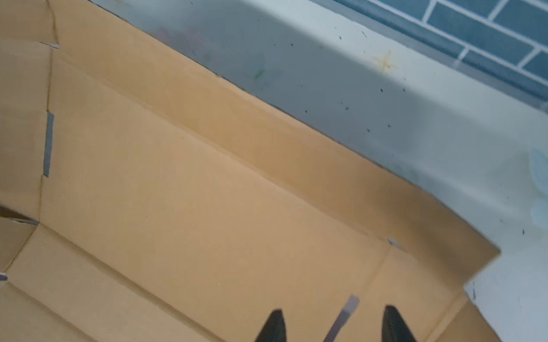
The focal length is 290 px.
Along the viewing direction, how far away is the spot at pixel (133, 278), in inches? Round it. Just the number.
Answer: 12
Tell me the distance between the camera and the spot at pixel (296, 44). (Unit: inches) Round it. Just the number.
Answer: 14
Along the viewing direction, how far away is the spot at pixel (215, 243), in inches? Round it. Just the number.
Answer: 10
